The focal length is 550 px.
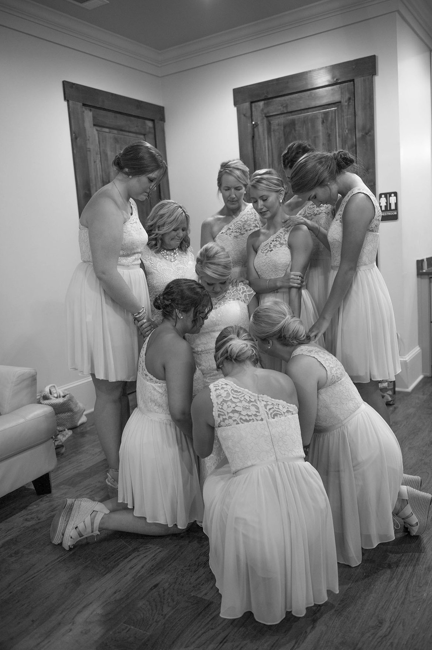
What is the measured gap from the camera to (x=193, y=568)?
6.90 ft

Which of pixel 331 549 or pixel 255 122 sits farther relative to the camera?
pixel 255 122

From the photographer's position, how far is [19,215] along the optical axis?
370 centimetres

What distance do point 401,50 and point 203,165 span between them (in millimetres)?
1801

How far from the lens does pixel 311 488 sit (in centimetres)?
176

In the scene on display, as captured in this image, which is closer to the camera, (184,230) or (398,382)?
(184,230)

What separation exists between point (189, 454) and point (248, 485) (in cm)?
60

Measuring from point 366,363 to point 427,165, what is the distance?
112 inches

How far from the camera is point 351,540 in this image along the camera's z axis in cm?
203

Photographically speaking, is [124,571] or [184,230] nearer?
[124,571]

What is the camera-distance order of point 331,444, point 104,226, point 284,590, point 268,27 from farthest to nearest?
point 268,27
point 104,226
point 331,444
point 284,590

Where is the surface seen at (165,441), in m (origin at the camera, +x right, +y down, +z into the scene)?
(-0.21, 0.48, 2.24)

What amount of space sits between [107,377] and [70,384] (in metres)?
1.61

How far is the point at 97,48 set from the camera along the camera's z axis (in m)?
4.25

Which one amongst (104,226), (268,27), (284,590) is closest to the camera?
(284,590)

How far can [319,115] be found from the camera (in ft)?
13.8

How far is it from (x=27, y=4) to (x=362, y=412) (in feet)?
11.2

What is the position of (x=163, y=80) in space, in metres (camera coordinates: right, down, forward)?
(-0.48, -2.21, 4.95)

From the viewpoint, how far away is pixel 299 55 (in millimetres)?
4219

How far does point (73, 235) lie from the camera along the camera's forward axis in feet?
13.5

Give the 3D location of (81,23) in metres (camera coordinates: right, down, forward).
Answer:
(-0.99, -2.22, 4.04)

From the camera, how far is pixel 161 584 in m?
2.01

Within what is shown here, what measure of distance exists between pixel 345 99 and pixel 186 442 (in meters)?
2.99
